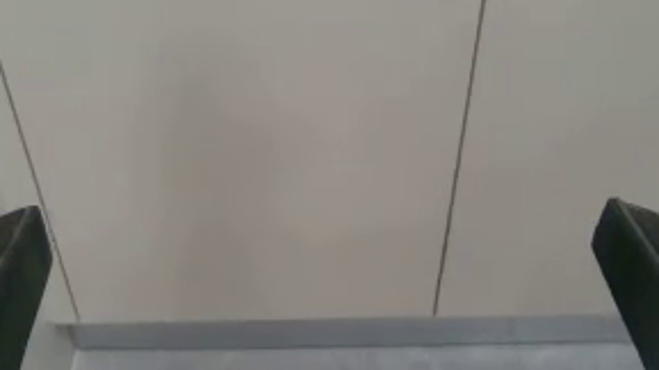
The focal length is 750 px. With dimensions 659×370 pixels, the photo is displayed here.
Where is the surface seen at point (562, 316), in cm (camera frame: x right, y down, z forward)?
(29.3, 16.7, 93.7)

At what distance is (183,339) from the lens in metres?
0.93

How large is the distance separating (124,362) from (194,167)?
35.6 cm

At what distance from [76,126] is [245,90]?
158 mm

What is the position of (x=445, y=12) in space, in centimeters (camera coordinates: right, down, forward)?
(9.2, -13.6, 61.3)

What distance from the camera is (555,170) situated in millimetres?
718

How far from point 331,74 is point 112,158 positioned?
219 mm

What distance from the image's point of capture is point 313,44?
2.044 feet

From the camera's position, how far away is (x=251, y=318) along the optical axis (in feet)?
2.70

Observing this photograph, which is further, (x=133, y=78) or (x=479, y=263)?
(x=479, y=263)

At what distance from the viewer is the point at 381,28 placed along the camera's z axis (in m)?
0.62

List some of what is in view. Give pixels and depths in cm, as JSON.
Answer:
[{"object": "cabinet doors", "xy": [229, 69], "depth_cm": 63.2}]

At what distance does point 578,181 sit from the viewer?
72.9 centimetres

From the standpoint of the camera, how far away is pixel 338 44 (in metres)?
0.62

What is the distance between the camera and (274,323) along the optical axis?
0.92 metres

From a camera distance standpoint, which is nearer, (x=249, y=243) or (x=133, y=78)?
(x=133, y=78)

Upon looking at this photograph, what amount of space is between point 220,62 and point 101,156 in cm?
15.0
